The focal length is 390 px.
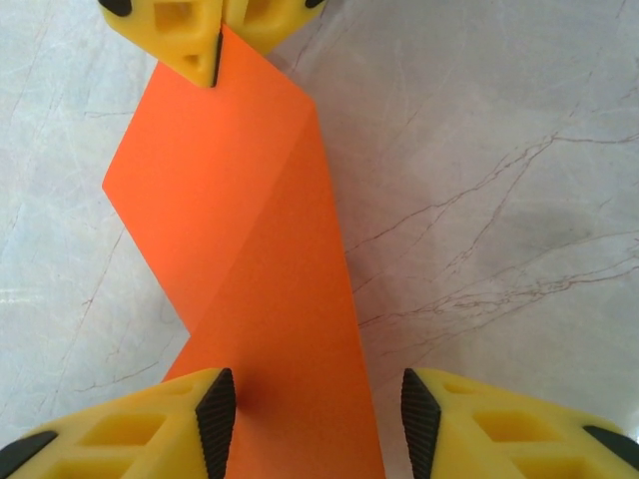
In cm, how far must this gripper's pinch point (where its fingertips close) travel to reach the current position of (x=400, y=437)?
4.2

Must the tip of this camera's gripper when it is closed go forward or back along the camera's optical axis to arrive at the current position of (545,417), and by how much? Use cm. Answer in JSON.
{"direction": "back", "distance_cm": 2.8}

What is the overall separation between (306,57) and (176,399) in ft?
0.376

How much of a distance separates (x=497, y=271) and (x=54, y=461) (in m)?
0.103

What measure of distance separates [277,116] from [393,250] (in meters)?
0.052

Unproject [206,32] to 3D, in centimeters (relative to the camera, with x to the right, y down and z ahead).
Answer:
(-2.6, -5.0, 9.4)

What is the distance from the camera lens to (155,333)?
0.165 meters

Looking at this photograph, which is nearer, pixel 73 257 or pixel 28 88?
pixel 73 257

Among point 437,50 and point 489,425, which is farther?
point 437,50

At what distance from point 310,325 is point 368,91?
0.251ft

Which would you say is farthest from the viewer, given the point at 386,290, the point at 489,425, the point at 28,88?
the point at 28,88

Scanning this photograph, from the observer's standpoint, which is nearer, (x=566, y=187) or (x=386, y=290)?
(x=566, y=187)

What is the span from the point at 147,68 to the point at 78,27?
0.061 meters

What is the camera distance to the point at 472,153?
11.0cm

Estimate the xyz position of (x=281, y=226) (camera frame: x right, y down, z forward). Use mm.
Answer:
(-8, -4, 101)

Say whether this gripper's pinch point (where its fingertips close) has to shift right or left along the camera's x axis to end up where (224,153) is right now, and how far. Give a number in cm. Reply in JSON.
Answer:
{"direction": "left", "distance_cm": 2.7}

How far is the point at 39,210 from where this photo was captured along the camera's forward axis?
20.8 centimetres

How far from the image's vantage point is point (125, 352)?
0.173 m

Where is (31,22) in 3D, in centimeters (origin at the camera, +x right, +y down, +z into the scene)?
(-15.7, -12.2, 21.7)

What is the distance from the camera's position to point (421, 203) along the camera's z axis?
0.116 m

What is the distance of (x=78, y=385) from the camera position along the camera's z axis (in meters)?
0.188

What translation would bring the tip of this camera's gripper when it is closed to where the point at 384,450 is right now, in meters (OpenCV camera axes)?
(0.021, 0.029, 0.026)

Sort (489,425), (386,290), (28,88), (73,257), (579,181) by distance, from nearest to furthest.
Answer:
(489,425), (579,181), (386,290), (73,257), (28,88)

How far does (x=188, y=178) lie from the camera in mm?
131

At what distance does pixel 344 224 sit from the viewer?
0.416ft

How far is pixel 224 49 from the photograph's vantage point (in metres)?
0.102

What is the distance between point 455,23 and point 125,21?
0.088 metres
